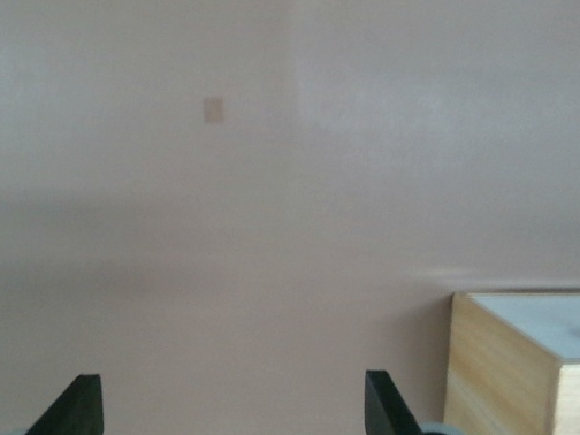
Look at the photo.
Is the point at x=372, y=195 further away from the camera than the point at x=509, y=402? Write 1 for yes and 0 for no.
1

What's the depth of the point at x=311, y=18 in this frame?
0.520 meters.

Distance of the point at x=473, y=190 from the lens?
0.578 meters.

How far back from the lens is the point at x=353, y=37?
0.528 meters.

Quick sanity check: the point at x=306, y=160 more than 0.9 meters out from the camera? Write 1 for yes and 0 for no.
0

depth from camera for the point at x=313, y=277
0.575 meters.

If I drew a straight line from the point at x=313, y=277 to the point at x=353, y=37, how long would it be?
0.297 meters.

